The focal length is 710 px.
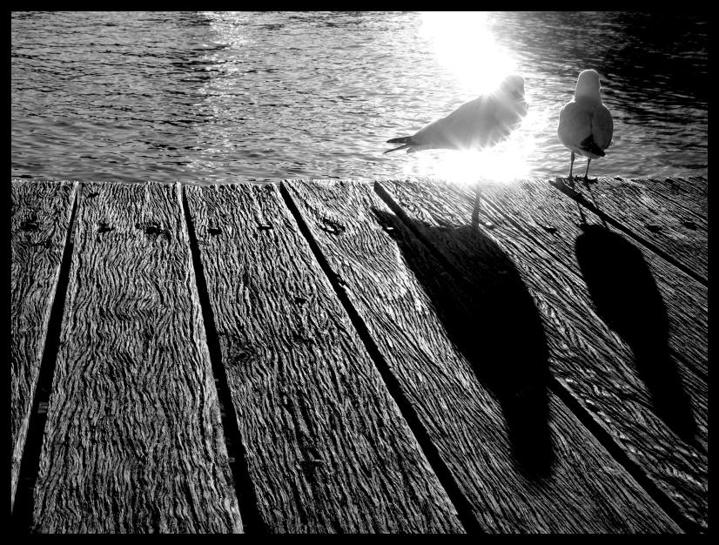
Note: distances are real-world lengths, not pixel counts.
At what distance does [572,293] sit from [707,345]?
37cm

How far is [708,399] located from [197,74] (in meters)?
7.18

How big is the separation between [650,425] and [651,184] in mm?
1736

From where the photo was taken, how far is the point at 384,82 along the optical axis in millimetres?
7883

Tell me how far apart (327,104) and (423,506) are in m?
6.19

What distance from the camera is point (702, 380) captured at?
1.62m

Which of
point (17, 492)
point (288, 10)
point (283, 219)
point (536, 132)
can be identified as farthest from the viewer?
point (288, 10)

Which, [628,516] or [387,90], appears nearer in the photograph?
[628,516]

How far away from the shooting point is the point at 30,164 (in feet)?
18.7

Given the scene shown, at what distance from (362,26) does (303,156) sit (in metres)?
5.70

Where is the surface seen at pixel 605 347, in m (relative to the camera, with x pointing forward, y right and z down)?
(1.72, 0.60, 0.18)

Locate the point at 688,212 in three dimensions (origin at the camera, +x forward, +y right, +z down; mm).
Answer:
(2658, 1233, -223)

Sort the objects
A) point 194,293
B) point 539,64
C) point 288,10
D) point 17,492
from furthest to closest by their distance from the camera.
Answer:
1. point 288,10
2. point 539,64
3. point 194,293
4. point 17,492

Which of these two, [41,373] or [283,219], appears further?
[283,219]

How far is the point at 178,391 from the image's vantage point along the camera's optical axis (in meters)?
1.48

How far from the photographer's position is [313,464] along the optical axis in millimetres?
1308

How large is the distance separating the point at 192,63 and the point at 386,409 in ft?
24.7

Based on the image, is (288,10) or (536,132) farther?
(288,10)

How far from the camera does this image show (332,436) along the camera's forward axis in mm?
1380

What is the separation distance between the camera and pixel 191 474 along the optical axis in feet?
4.16

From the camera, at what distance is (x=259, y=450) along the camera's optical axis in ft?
4.38

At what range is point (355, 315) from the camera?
1823 millimetres

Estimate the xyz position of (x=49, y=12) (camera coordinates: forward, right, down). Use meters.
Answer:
(10.84, -4.74, -3.97)
